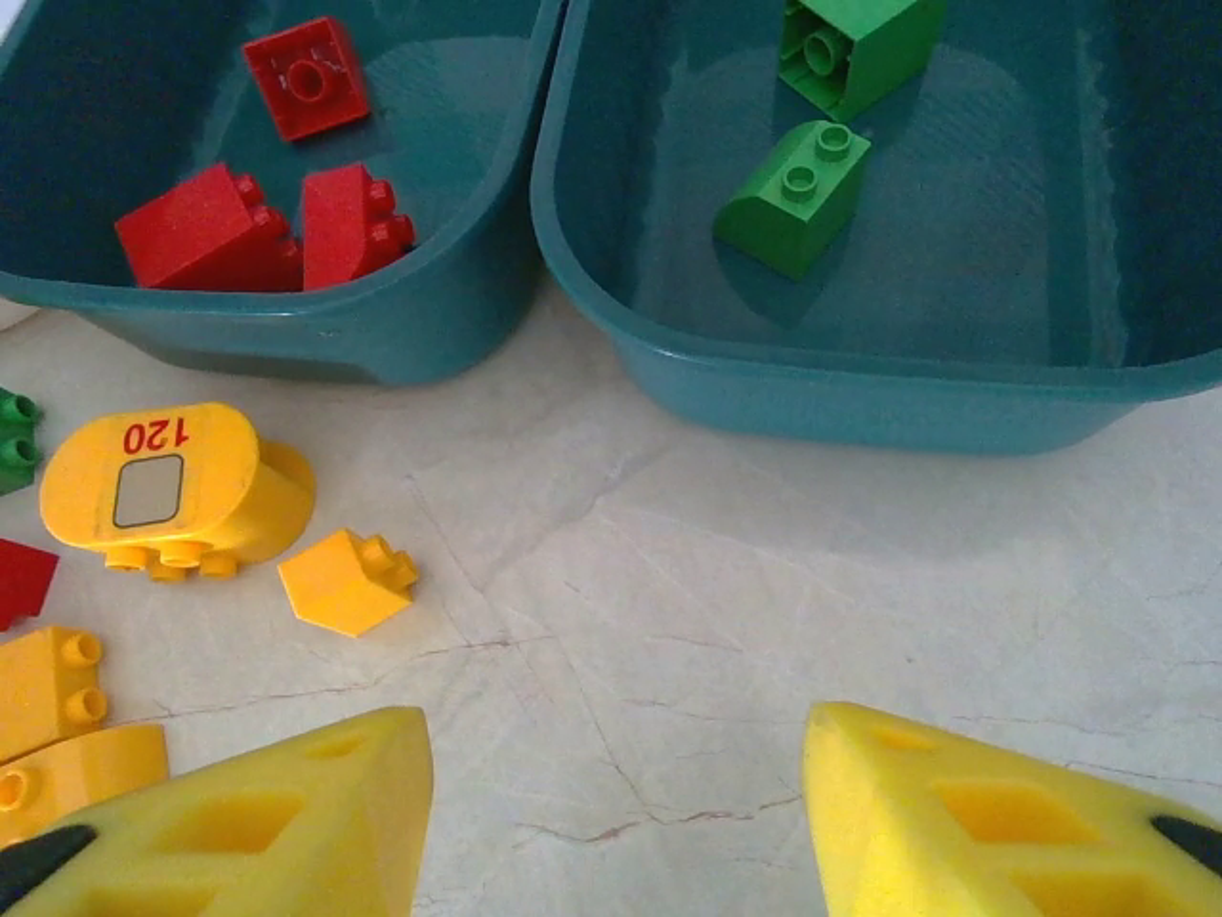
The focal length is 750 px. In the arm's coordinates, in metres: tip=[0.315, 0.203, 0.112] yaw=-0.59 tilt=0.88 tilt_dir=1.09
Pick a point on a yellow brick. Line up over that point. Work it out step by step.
Yellow brick: pixel (163, 488)
Going straight down, the gripper lands at: (667, 764)
Offset right in the image ≈ -0.127 m
Offset up in the image ≈ 0.068 m
Image right, in the arm's axes = (cos(yaw), sin(yaw)) = (cos(-0.59), sin(-0.59)) = (0.831, -0.556)
Image up, in the arm's axes = (-sin(yaw), cos(yaw)) = (0.556, 0.831)
Move = offset right × image right + offset up × image up = -0.127 × (0.831, -0.556) + 0.068 × (0.556, 0.831) = (-0.068, 0.127) m
Target = tip + move = (0.315, 0.203) + (-0.068, 0.127) = (0.247, 0.330) m
Length of the move = √((-0.068)² + 0.127²) = 0.144 m
Already lined up (within 0.02 m)? 0.144 ≥ 0.02, so no
